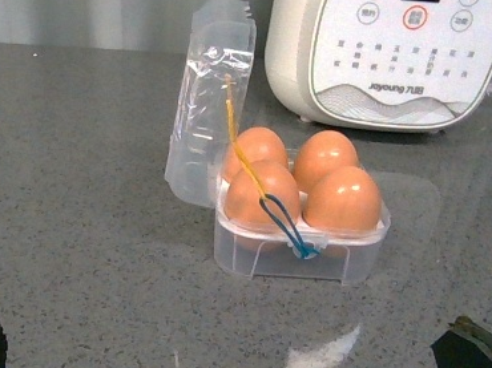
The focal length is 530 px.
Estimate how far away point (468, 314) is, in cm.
29.4
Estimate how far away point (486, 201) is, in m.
0.407
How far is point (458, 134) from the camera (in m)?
0.515
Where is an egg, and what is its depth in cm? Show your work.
Position in the image: (343, 202)
Edge pixels: (307, 199), (380, 199)
Size in the image = 380 − 307 = 73 px
Real size ≈ 4.0 cm
Depth = focal length × real size / size in the image = 530 × 4.0 / 73 = 29.0 cm
